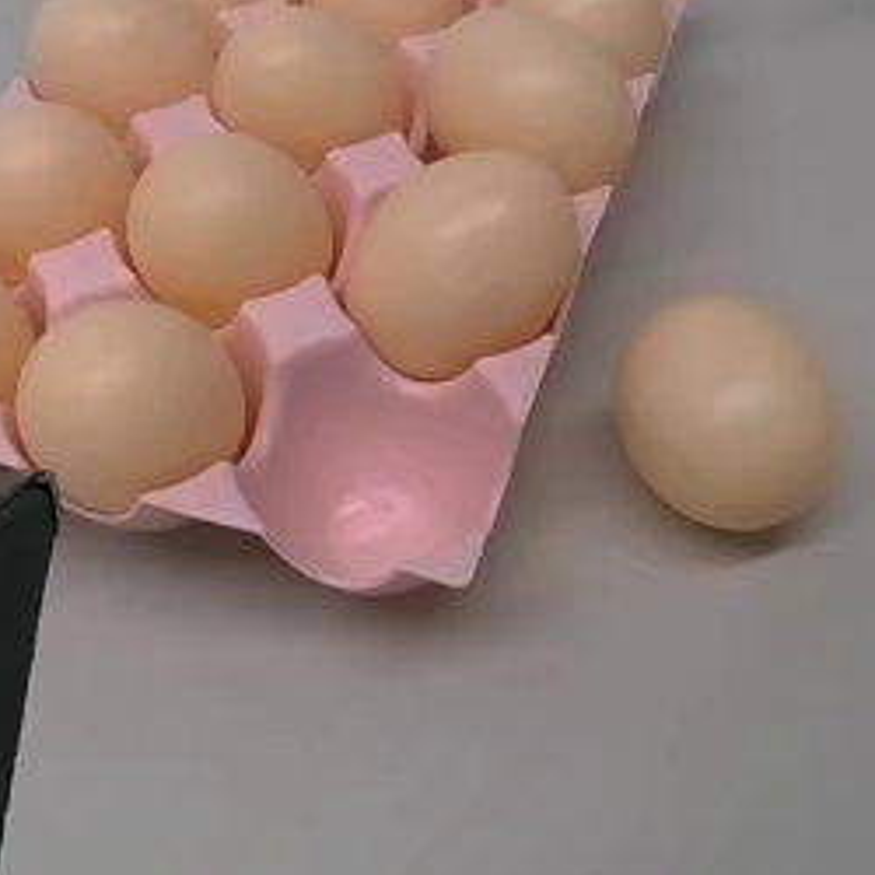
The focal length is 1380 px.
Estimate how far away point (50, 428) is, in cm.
22.5
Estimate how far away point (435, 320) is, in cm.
24.8
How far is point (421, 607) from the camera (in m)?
0.240
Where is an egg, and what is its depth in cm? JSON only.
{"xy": [467, 253], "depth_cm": 24.6}
